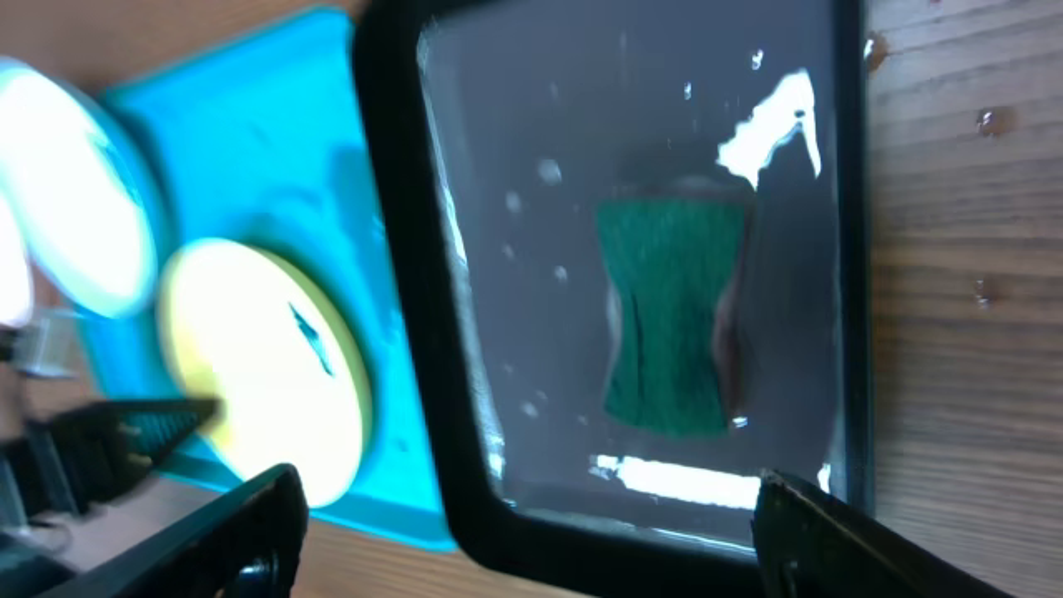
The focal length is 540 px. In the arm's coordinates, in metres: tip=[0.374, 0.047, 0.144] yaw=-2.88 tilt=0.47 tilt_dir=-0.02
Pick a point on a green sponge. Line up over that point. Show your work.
Green sponge: pixel (668, 316)
Where the gripper would land: (675, 302)
Error right in the image ≈ -0.002 m
Error up in the image ≈ -0.006 m
Image right, in the arm's axes = (cos(yaw), sin(yaw)) = (cos(-2.88), sin(-2.88)) = (-0.966, -0.259)
Image up, in the arm's axes = (-sin(yaw), cos(yaw)) = (0.259, -0.966)
Move = error right × image right + error up × image up = -0.002 × (-0.966, -0.259) + (-0.006) × (0.259, -0.966) = (0.000, 0.006) m
New position = tip + move = (0.374, 0.047) + (0.000, 0.006) = (0.374, 0.053) m
Length of the move = √(0.000² + 0.006²) = 0.006 m
Lined up already (within 0.02 m)? 0.006 < 0.02, so yes
